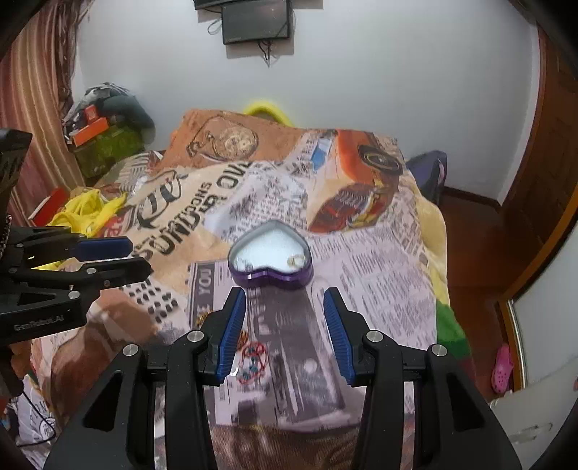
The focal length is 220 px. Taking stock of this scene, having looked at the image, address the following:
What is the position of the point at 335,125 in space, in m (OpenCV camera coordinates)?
(0.332, -0.710, 1.243)

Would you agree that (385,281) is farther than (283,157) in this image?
No

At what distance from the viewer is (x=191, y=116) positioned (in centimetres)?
61.9

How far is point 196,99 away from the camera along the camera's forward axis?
121.3 cm

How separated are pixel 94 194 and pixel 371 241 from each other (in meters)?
0.792

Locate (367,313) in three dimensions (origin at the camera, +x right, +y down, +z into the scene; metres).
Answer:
(0.094, 0.082, 0.223)

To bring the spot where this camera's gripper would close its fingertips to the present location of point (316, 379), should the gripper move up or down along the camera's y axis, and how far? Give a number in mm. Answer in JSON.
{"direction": "down", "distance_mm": 88}

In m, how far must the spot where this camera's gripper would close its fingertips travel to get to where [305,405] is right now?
0.107

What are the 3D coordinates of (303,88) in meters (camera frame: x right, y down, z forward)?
(0.131, -0.894, 1.107)

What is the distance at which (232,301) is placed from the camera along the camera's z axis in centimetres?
10.4

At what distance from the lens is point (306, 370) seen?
0.580ft

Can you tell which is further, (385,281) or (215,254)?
(215,254)

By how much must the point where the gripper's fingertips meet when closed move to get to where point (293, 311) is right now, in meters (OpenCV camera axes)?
(0.012, 0.041, 0.104)

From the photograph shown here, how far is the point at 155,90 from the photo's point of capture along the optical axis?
1.150 m

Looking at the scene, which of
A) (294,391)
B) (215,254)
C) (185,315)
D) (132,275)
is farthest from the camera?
(215,254)

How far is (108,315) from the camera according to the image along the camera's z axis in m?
0.181

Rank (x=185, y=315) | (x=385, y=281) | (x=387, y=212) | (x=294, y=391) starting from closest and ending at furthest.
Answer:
1. (x=294, y=391)
2. (x=185, y=315)
3. (x=385, y=281)
4. (x=387, y=212)

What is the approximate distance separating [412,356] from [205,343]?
0.079 m

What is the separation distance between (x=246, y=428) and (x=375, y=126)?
1.496 metres

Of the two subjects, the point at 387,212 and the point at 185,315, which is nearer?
the point at 185,315

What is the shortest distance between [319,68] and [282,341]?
135.7 centimetres

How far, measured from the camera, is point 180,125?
63.2cm

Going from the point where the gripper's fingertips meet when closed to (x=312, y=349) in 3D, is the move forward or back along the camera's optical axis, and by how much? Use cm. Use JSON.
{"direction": "forward", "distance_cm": 6.4}

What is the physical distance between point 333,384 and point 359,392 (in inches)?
1.01

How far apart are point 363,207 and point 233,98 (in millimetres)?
1264

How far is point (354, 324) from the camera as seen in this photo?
8.4cm

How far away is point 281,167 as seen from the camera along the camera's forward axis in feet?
1.538
